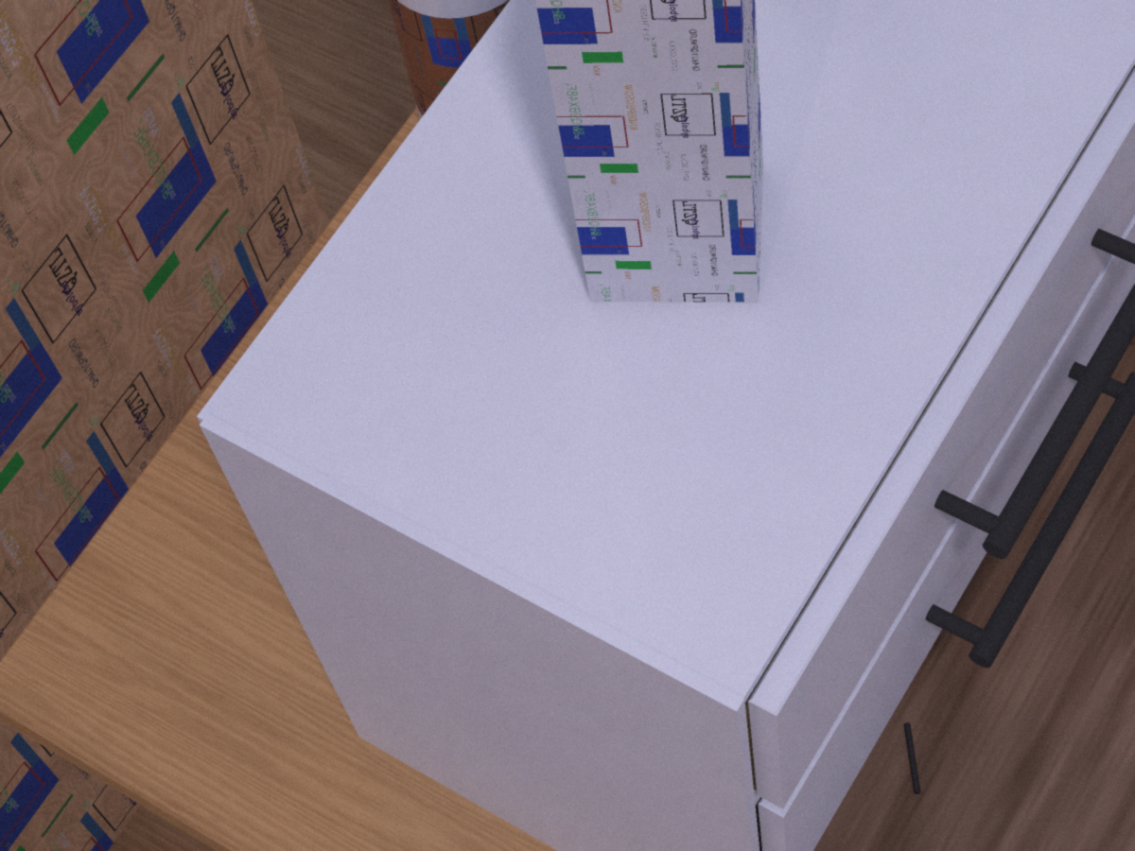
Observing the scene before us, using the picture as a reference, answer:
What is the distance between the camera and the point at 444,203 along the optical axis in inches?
37.87

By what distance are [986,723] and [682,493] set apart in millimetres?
368

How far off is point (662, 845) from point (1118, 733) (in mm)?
265

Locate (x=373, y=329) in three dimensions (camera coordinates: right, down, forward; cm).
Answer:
(-7.8, -3.9, 93.7)

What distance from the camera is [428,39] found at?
127.6cm

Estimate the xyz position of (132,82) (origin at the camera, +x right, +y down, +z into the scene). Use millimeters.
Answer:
(-311, -245, 1664)

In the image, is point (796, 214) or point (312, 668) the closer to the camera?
point (796, 214)

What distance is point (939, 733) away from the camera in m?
1.189

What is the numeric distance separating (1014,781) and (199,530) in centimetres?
46.4

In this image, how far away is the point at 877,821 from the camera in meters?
1.170

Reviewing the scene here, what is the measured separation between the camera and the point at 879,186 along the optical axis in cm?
94.4

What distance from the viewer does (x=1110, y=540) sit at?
1229 mm

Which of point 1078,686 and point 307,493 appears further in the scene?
point 1078,686

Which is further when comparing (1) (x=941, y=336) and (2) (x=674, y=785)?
(2) (x=674, y=785)

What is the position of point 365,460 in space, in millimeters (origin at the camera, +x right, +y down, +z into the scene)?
(-79, 13, 909)

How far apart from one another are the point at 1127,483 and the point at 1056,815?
191 millimetres

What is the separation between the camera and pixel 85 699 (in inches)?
49.48

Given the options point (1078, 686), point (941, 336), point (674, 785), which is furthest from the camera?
point (1078, 686)

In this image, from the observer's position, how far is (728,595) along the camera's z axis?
866 mm

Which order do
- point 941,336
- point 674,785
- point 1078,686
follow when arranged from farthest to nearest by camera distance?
point 1078,686 > point 674,785 > point 941,336

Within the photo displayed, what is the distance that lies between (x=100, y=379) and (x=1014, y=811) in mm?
895

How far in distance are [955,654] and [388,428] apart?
0.417 meters

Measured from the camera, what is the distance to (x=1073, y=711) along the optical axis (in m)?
1.187
